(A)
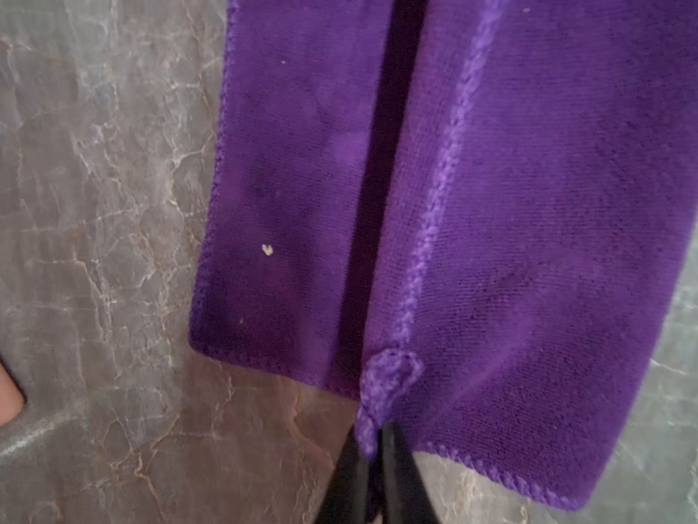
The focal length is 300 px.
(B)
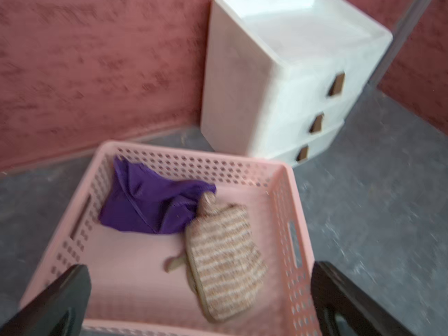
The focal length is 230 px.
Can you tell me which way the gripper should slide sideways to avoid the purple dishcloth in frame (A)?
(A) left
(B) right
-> A
